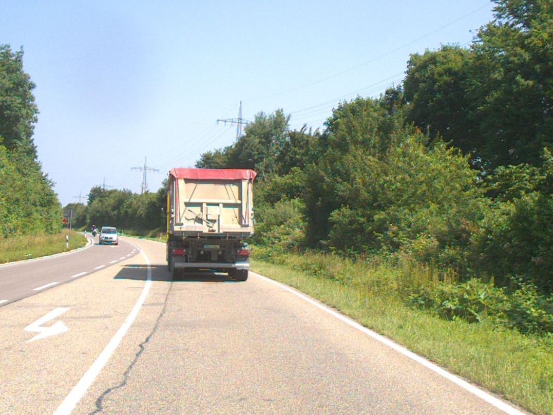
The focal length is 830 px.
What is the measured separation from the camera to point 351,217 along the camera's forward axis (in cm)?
3804

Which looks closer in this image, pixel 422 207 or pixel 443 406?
pixel 443 406

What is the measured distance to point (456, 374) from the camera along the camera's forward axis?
936cm

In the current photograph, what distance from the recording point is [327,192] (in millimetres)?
43469

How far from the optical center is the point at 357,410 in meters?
7.31

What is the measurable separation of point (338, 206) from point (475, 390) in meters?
34.8

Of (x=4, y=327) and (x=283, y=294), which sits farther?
(x=283, y=294)

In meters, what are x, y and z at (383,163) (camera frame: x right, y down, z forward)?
(4.79, -1.88, 37.33)

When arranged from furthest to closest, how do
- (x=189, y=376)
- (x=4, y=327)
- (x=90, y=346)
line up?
(x=4, y=327), (x=90, y=346), (x=189, y=376)

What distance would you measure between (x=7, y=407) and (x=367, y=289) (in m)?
13.6

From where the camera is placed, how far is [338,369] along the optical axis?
31.5 feet

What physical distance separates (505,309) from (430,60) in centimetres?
4924

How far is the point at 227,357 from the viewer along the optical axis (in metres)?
10.3

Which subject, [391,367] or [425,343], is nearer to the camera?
[391,367]

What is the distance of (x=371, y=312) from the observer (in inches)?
623

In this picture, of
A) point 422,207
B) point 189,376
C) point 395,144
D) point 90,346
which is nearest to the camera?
point 189,376

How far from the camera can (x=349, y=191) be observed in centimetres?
4010

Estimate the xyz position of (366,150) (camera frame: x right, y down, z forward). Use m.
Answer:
(4.26, -2.57, 39.29)

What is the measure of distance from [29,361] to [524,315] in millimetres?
9538

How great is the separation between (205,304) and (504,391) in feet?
32.9

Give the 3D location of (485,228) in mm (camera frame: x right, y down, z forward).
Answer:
(5925, 561, 23704)

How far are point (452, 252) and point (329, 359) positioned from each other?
17.0 m

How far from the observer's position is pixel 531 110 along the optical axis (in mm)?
44369
